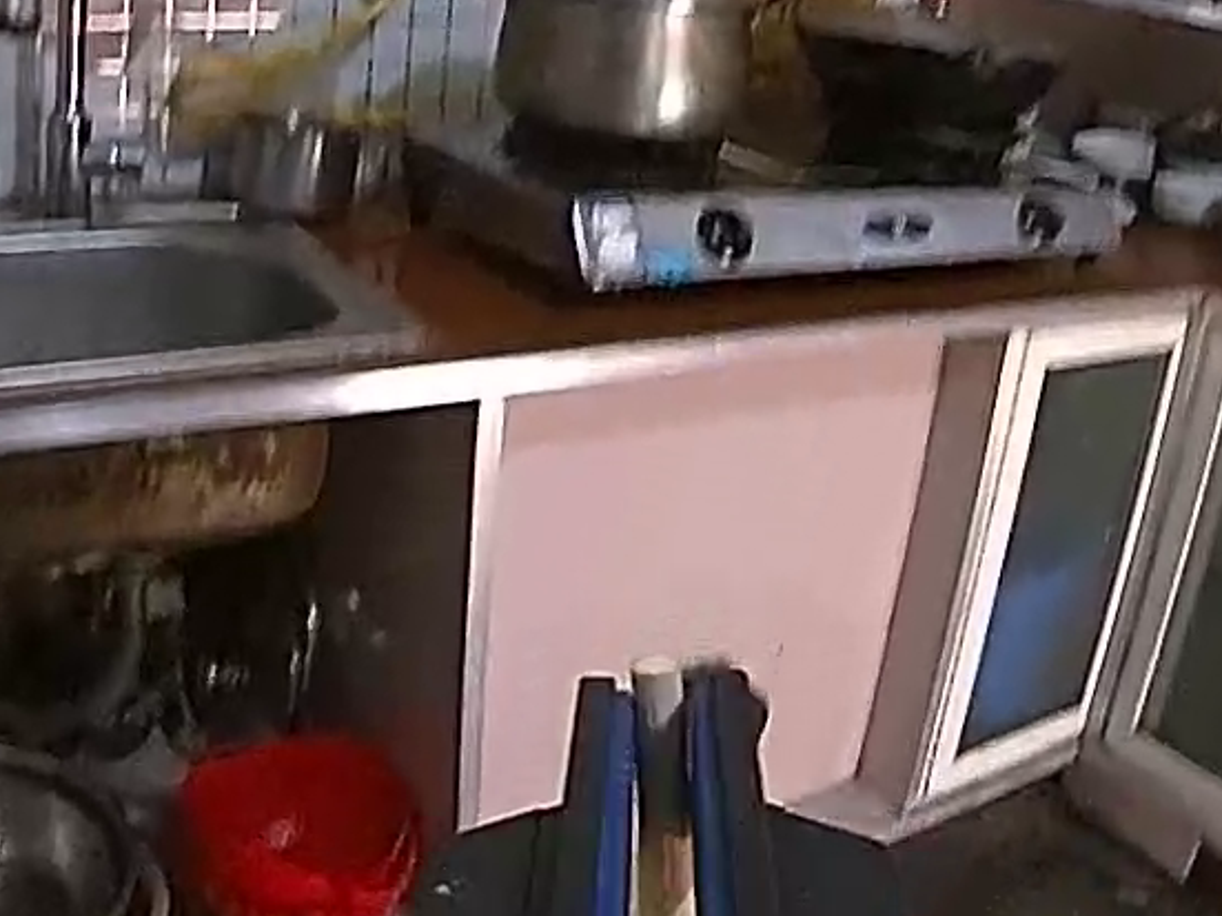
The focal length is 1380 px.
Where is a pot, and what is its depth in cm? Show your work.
Pixel: (615, 47)
Edges: (503, 30), (749, 46)
Size in the image = √((749 − 503)² + (46 − 30)²) = 247 px
Physical size ≈ 22.8 cm
Depth = focal length × physical size / size in the image = 1380 × 22.8 / 247 = 127.4 cm
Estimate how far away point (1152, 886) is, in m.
1.58
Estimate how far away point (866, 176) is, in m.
1.41
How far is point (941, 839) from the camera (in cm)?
163.0
